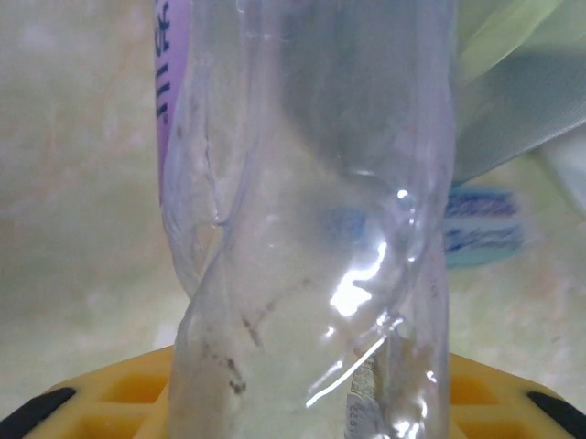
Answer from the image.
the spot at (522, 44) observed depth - 0.14 m
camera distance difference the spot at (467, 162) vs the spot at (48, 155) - 0.04 m
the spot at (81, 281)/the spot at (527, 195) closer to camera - the spot at (81, 281)
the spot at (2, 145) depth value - 0.21 m
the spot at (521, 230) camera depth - 0.25 m
